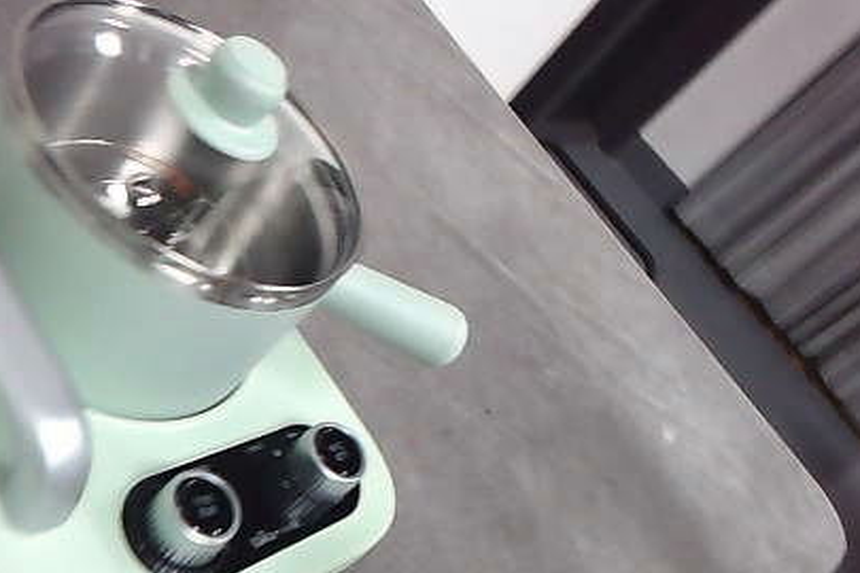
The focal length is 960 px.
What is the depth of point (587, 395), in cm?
74.8
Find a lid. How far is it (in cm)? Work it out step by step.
Position in the image: (164, 128)
Edge pixels: (30, 20), (347, 266)
Apparent span = √((347 - 30)² + (266 - 20)²) = 401 px
Physical span ≈ 15.4 cm
Distance from the camera = focal length · physical span / apparent span = 960 · 15.4 / 401 = 36.9 cm
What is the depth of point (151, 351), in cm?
37.0
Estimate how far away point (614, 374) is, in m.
0.79
